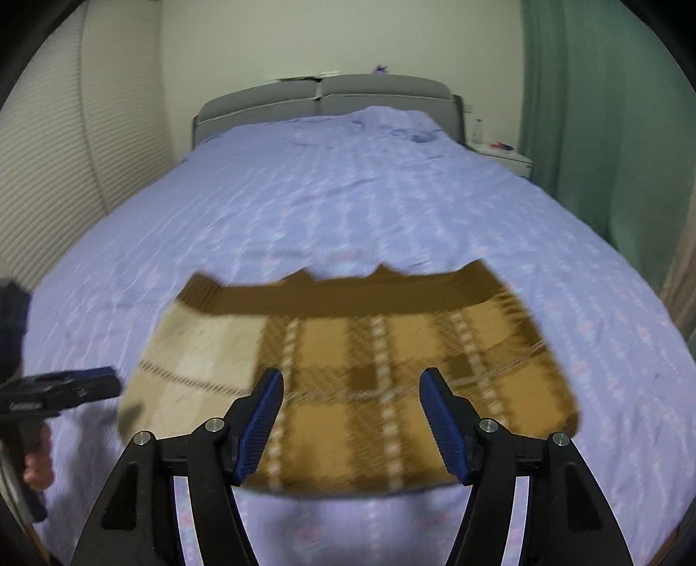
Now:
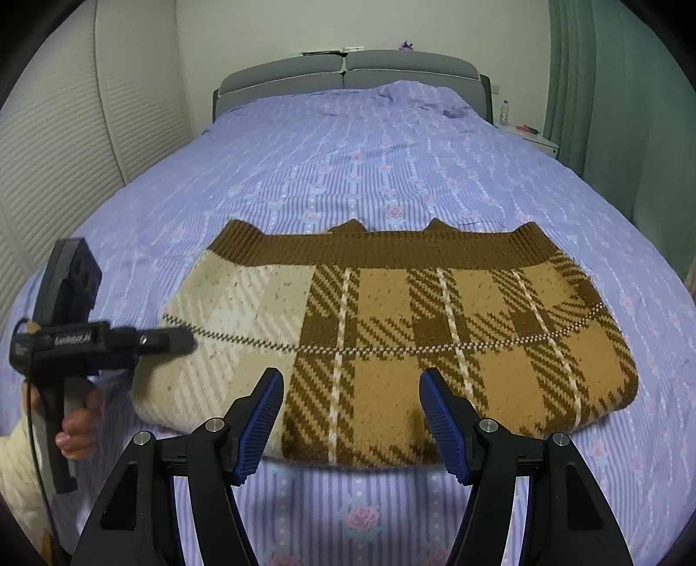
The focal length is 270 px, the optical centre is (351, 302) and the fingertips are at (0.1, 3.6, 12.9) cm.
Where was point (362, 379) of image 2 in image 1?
[301, 420]
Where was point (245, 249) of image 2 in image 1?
[208, 300]
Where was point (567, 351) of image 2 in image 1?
[501, 391]
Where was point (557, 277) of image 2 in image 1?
[497, 316]
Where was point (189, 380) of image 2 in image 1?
[162, 420]
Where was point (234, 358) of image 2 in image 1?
[196, 401]
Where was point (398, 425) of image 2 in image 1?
[329, 462]
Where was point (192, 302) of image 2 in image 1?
[164, 349]
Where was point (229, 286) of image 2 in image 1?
[195, 334]
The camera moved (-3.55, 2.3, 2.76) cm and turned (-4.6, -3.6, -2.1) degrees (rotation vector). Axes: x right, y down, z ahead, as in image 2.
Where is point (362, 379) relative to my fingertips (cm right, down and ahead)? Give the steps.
Match in image 1: (301, 420)
Lens distortion: too large to triangulate
Estimated depth ≈ 16.8 cm
Right of the camera ≈ 0.7 cm
Down from the camera ≈ 5.0 cm
From the fingertips = (right, down, depth) - fingertips = (0.7, 5.0, 16.8) - (0.1, 3.6, 12.9) = (0.6, 1.4, 3.9) cm
Between the fingers? no
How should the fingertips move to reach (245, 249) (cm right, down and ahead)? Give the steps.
Match in image 1: (208, 300)
Lens distortion: too large to triangulate
Estimated depth ≈ 25.2 cm
Right of the camera ≈ -10.6 cm
Down from the camera ≈ -5.2 cm
From the fingertips = (right, down, depth) - fingertips = (-10.6, -5.2, 25.2) - (0.1, 3.6, 12.9) = (-10.7, -8.8, 12.3) cm
Between the fingers? no
